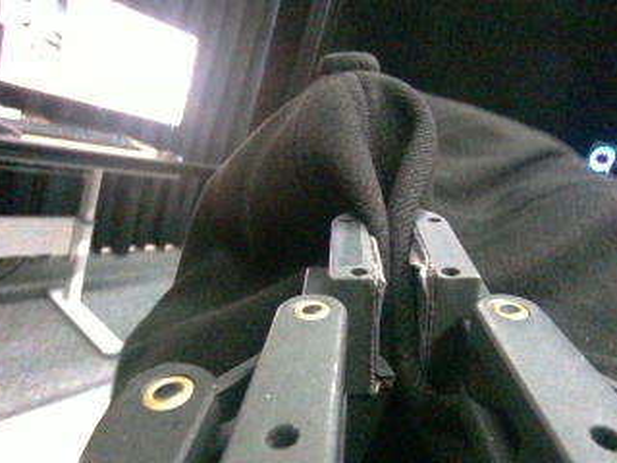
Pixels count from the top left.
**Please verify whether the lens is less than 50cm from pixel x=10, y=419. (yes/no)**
no

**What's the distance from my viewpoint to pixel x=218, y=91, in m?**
1.97m

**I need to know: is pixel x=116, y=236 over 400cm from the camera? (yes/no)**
no

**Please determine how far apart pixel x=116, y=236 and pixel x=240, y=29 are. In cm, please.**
115cm

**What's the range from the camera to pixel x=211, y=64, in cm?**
189cm

